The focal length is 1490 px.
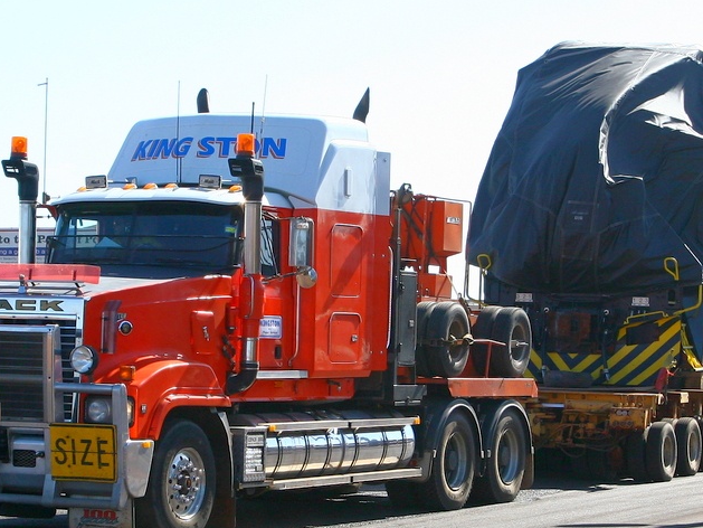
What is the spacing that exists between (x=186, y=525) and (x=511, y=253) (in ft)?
30.6

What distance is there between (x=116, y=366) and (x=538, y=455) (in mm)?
11237

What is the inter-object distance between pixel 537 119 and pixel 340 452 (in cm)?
794

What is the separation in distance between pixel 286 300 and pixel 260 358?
65 cm

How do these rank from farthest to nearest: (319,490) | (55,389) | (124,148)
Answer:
(319,490), (124,148), (55,389)

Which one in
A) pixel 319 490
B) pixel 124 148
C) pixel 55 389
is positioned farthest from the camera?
pixel 319 490

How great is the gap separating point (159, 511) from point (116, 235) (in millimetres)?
2776

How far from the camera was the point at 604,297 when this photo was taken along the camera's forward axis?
20973mm

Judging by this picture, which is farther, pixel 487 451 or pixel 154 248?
pixel 487 451

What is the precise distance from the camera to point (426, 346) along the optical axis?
16222mm

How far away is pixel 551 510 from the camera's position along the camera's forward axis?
53.4 feet

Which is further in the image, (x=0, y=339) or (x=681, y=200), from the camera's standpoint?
(x=681, y=200)

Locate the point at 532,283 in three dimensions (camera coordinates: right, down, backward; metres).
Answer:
(2.54, 0.28, -21.17)

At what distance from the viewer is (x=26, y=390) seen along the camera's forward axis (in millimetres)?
11996

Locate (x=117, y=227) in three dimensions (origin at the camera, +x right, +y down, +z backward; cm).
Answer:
(-214, -33, -1364)

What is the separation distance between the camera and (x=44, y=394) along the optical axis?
39.1 feet

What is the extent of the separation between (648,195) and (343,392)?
23.1 ft

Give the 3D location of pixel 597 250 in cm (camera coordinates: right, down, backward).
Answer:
(333, -19, -2043)

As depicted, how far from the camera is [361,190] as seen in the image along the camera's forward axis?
15.2 meters

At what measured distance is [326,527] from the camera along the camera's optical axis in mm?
14407

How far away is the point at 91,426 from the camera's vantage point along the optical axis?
456 inches

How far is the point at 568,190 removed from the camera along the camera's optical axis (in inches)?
804

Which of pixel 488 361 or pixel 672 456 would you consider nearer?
pixel 488 361
